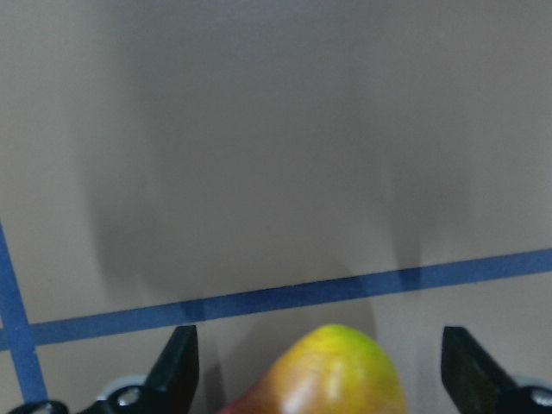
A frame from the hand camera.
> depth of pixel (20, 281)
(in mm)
172 millimeters
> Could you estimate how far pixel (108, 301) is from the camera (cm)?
17.6 centimeters
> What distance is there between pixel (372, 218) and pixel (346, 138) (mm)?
36 millimeters
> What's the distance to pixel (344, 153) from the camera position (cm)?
16.7 centimeters
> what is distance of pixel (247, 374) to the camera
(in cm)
18.5 centimeters
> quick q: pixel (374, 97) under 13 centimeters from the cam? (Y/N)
N
